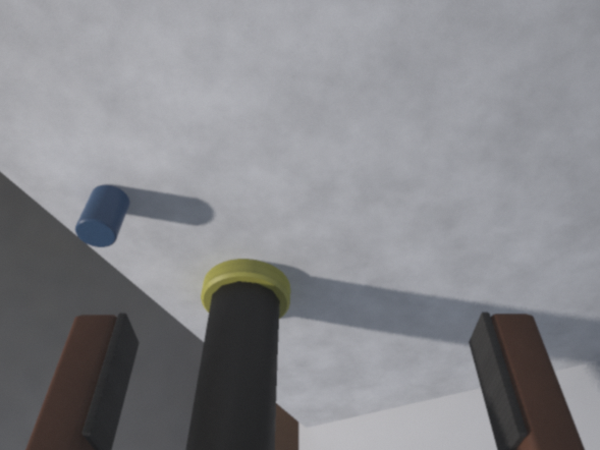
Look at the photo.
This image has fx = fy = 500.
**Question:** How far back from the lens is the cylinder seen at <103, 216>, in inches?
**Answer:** about 15.7 in

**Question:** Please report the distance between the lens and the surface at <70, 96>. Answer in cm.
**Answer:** about 36.7 cm

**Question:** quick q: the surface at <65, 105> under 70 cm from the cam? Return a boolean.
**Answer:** true

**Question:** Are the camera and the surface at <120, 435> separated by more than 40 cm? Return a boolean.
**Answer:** true

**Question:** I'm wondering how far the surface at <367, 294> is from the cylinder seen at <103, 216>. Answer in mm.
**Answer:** about 271 mm

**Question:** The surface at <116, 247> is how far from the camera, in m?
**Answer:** about 0.478 m

